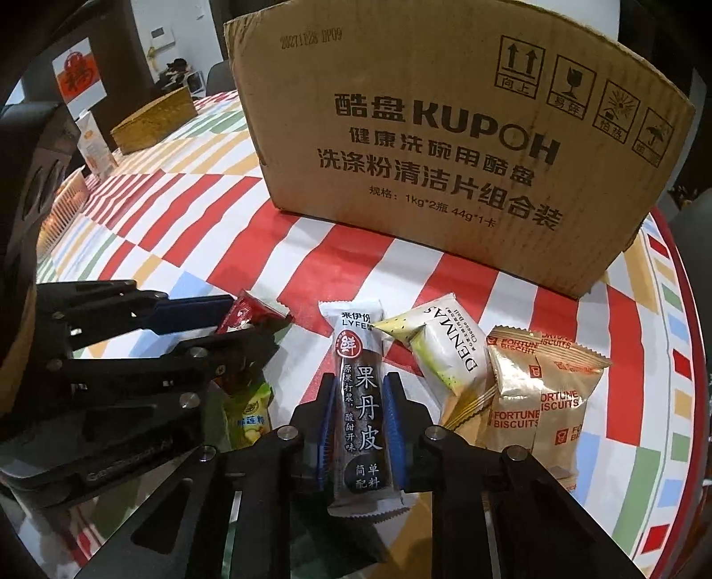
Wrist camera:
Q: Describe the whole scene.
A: Several small wrapped snacks lie on a brightly patterned table in front of a large cardboard box with Chinese printing. Black gripper jaws reach in from the bottom around a dark snack bar, and another black mechanical arm is on the left. A basket and a red-and-white poster are visible in the background.
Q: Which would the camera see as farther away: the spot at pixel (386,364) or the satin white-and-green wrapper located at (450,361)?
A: The farther one is the spot at pixel (386,364).
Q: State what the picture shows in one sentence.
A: A black robotic gripper is positioned around a dark wrapped snack bar on a colorful table, with other packaged snacks and a cardboard box nearby.
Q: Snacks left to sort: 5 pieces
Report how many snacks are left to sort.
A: There are 5 pieces left to sort.
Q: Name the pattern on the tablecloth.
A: Multicolored stripes
